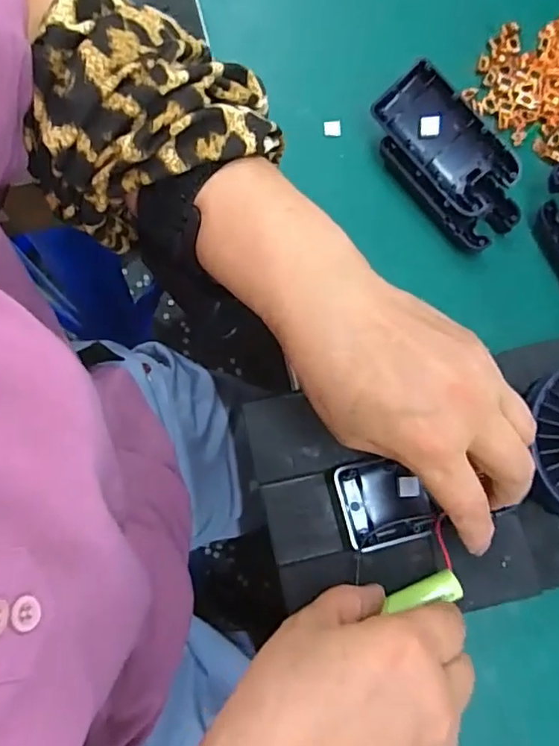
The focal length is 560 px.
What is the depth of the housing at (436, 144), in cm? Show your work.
Endpoints: (385, 92), (509, 231)
Physical size: about 11.6 cm
Size in pixels = sqrt((509 - 385)^2 + (231 - 92)^2) = 186 px
Depth = focal length * physical size / size in pixels = 560 * 11.6 / 186 = 34.9 cm
